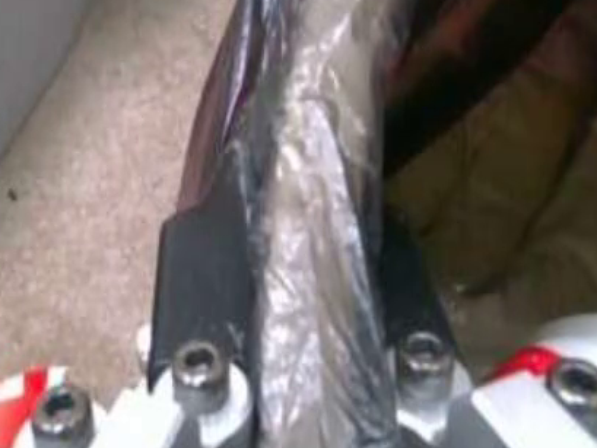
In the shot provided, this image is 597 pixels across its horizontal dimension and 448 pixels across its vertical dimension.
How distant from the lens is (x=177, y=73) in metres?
0.745

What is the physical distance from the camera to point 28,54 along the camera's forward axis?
24.74 inches

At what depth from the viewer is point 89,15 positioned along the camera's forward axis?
0.796 m

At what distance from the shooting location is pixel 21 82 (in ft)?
2.039

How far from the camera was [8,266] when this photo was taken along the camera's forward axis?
556 mm

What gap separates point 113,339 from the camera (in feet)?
1.741

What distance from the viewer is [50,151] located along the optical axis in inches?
25.32

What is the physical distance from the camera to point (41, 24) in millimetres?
648
